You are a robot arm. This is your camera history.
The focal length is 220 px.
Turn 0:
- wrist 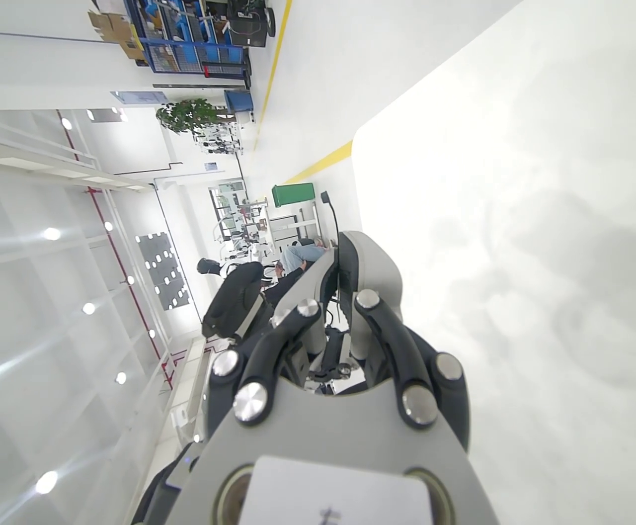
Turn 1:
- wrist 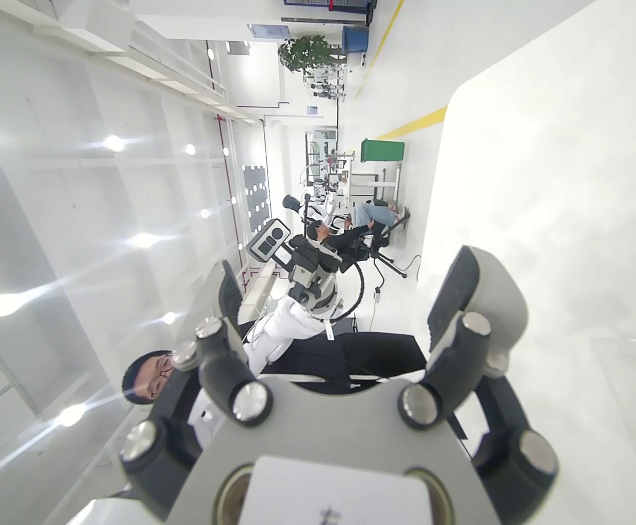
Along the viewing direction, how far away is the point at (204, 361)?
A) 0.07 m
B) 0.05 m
A)

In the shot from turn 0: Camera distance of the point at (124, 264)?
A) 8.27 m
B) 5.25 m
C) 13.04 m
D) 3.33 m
B)

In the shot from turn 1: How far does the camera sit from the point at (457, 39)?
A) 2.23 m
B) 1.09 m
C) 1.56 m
C)

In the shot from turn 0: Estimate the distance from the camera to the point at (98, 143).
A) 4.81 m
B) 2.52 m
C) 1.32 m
A)

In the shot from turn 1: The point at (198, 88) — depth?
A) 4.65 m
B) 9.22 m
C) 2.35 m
A)

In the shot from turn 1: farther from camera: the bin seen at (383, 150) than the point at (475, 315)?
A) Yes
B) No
A)

